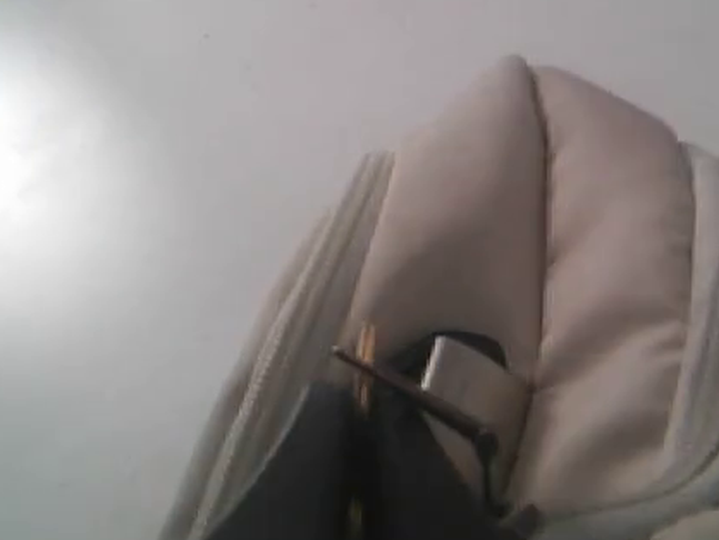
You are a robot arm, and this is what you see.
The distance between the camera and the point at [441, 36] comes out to 48 cm.
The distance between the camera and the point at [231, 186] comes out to 46 cm.
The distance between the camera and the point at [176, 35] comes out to 57 cm.
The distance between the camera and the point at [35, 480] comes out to 40 cm.
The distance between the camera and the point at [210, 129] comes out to 50 cm.
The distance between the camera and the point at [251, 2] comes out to 57 cm.
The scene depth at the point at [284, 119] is 48 cm.
